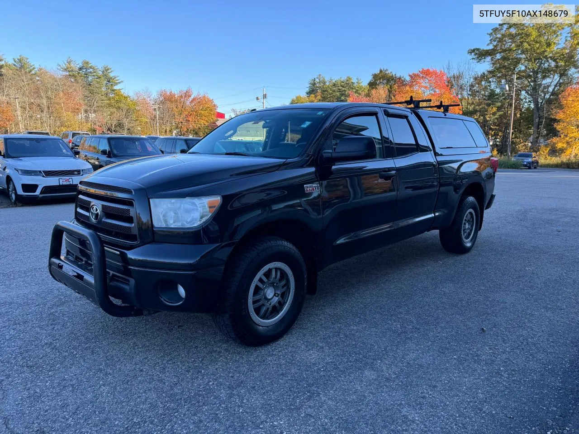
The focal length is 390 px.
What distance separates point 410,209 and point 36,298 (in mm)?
3973

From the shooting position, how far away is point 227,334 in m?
2.83

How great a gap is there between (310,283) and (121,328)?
164cm

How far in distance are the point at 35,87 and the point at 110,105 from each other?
10.6 m

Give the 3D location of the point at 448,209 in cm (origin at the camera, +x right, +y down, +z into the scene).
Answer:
(209, -10, 511)

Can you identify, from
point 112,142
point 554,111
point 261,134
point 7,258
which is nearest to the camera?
point 261,134

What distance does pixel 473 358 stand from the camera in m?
2.87

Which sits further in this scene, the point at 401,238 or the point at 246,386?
the point at 401,238

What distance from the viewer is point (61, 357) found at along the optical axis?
2818 millimetres

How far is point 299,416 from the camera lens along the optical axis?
225cm

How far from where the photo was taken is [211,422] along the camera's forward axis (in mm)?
2199

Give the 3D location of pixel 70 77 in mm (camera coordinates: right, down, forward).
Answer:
(-40571, -25803, 72500)

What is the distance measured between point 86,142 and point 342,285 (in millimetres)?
12558

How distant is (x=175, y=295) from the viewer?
8.61 ft

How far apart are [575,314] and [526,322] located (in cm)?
61

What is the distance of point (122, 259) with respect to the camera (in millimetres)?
2650

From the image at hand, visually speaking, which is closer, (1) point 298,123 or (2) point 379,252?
(1) point 298,123

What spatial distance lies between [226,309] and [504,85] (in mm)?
39652

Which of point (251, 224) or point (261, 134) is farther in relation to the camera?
point (261, 134)

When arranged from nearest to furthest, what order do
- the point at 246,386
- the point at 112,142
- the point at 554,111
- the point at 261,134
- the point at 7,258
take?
1. the point at 246,386
2. the point at 261,134
3. the point at 7,258
4. the point at 112,142
5. the point at 554,111

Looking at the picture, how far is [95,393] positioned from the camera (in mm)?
2428

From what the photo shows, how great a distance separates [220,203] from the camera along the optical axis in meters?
2.62

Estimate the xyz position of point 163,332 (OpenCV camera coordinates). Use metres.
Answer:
(-1.05, 0.95, 3.24)
